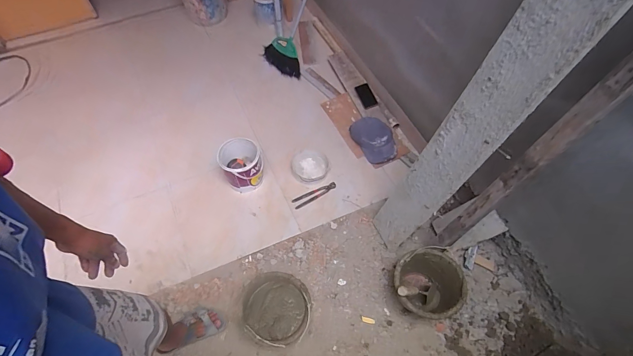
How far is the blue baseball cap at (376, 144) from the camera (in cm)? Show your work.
Endpoints: (360, 118), (391, 161)
Physical size ~ 25.7 cm
Size in the image = sqrt((391 - 360)**2 + (161 - 118)**2) = 53 px
Focal length ~ 310 px
Distance = focal length * physical size / size in the image = 310 * 25.7 / 53 = 150.3 cm
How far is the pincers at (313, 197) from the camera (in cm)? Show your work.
Endpoints: (293, 205), (336, 184)
Physical size ~ 22.0 cm
Size in the image = sqrt((336 - 293)**2 + (205 - 184)**2) = 48 px
Distance = focal length * physical size / size in the image = 310 * 22.0 / 48 = 142.1 cm
